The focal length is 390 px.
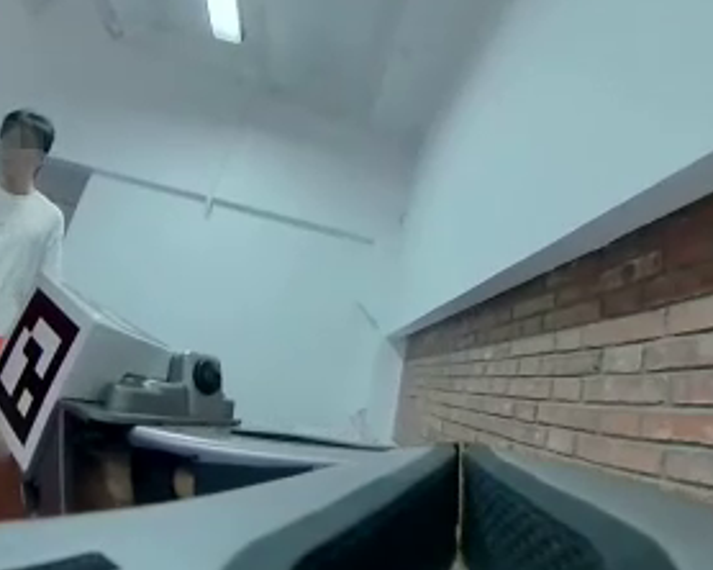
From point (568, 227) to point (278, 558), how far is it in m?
0.767

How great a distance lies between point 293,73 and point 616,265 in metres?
3.070

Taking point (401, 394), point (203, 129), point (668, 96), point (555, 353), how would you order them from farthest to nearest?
point (203, 129)
point (401, 394)
point (555, 353)
point (668, 96)

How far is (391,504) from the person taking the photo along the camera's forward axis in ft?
0.263

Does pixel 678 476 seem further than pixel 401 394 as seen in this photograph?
No

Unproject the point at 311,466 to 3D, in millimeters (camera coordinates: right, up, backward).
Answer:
(-16, -60, -126)

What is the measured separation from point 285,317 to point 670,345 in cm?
249.6

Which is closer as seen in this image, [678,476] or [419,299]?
[678,476]

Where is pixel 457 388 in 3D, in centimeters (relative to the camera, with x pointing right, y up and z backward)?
(39.9, -43.0, -151.5)

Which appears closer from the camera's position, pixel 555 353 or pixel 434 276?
pixel 555 353

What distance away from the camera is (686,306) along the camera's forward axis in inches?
19.23

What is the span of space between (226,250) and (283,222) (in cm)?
45.8

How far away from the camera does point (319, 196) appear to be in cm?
303.9

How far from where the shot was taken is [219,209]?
2.920 m

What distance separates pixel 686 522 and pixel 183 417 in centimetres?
19.1

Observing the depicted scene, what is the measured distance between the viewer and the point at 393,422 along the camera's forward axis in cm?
249.2

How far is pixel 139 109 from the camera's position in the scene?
3.019m

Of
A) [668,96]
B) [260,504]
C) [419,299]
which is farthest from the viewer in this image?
[419,299]

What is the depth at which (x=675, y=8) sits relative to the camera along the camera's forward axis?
410mm

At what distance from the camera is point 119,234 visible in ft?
9.147

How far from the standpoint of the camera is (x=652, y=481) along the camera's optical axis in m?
0.483

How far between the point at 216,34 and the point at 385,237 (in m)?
1.874

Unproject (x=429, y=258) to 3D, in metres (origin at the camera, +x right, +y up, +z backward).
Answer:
(0.348, 0.129, -1.838)
